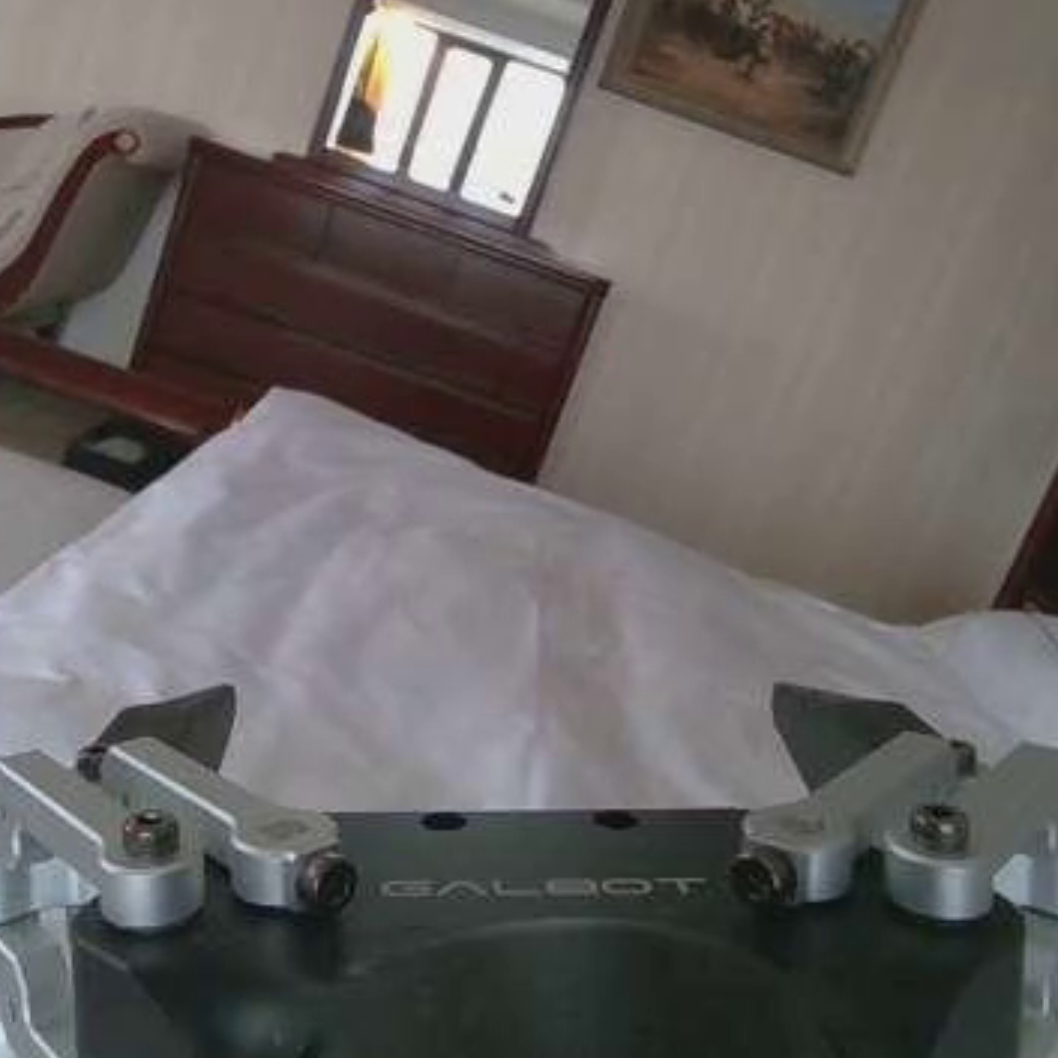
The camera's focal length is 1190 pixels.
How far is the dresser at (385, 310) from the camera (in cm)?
320.9
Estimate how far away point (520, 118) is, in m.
3.50
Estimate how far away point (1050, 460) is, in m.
3.69
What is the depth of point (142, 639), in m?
0.87
